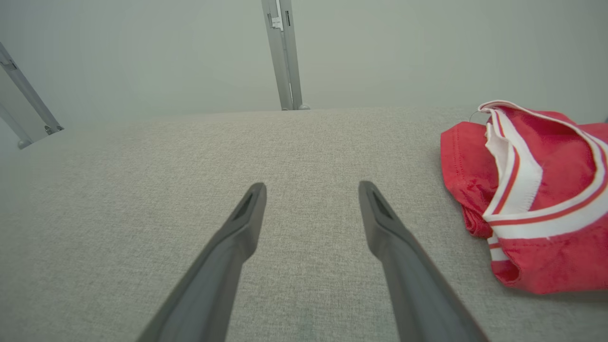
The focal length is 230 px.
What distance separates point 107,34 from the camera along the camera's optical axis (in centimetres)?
70.0

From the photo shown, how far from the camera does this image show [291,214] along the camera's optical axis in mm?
222

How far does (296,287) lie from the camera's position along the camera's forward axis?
172 mm

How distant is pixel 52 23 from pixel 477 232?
1198 millimetres

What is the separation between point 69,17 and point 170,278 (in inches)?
38.43

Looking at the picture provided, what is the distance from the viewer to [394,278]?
7.1 cm

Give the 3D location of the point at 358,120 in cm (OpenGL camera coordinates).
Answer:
(8.4, 7.7, -36.6)

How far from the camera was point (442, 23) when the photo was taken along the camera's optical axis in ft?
1.891

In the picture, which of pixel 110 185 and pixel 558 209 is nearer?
pixel 558 209

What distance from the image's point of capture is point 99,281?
0.629 feet

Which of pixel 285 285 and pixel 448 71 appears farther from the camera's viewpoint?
pixel 448 71

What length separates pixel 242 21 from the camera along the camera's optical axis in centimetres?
63.4

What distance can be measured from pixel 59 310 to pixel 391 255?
0.865ft

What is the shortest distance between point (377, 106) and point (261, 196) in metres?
0.707

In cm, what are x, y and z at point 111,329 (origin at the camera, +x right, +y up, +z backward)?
(-14.1, -11.6, -16.4)

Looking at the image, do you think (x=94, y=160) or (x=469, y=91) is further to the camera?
(x=469, y=91)

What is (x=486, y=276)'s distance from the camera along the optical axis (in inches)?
6.46

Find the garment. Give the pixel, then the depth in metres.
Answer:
(541, 200), 0.154 metres
